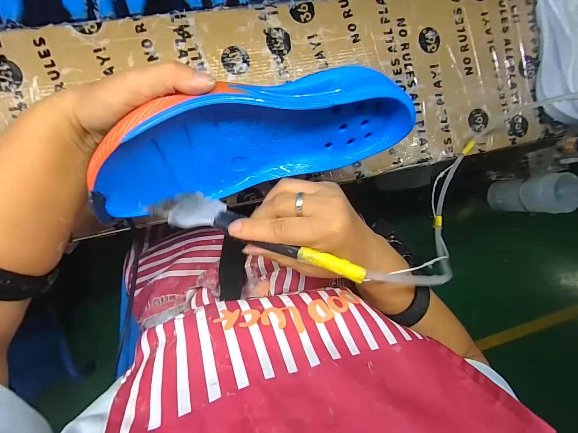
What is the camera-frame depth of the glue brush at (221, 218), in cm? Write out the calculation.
Edges: (152, 205), (366, 271)
True size across the line of sight ≈ 17.5 cm
Size in the image = sqrt((366 - 152)^2 + (271 - 205)^2) = 224 px
Focal length ≈ 280 px
Depth = focal length * true size / size in the image = 280 * 17.5 / 224 = 21.9 cm
